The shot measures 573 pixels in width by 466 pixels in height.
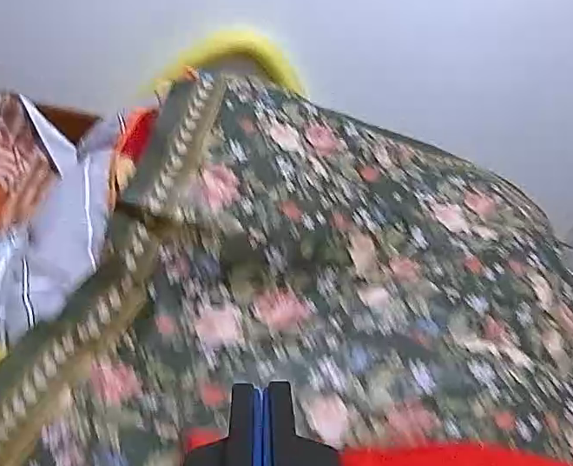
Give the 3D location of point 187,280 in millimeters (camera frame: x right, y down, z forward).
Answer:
(-100, 47, 527)

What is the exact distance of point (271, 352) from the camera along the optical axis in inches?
18.55

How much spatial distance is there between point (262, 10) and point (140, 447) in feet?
3.902

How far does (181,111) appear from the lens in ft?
1.920

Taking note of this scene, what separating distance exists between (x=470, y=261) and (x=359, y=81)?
2.964 ft

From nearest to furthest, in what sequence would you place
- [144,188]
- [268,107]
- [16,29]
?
[144,188]
[268,107]
[16,29]

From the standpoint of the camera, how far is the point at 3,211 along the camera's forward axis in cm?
71.7

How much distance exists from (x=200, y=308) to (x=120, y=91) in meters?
1.061

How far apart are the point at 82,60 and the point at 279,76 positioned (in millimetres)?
545

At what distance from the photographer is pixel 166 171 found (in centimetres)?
53.8

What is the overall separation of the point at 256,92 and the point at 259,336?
0.328m

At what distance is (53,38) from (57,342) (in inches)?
46.45

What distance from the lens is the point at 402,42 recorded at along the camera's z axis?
135.3 centimetres

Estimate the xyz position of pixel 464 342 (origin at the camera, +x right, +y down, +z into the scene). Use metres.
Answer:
(0.178, 0.106, 0.502)

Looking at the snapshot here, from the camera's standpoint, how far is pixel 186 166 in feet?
1.791

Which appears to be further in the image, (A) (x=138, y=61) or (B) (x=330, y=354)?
(A) (x=138, y=61)

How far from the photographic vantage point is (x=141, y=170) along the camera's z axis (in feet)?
1.754

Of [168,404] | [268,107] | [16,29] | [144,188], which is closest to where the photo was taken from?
[168,404]

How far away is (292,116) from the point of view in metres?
0.681

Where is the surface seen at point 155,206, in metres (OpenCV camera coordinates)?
(-0.127, -0.027, 0.509)

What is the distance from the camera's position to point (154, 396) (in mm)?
422

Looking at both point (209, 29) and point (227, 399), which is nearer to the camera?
point (227, 399)

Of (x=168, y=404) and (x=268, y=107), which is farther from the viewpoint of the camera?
(x=268, y=107)
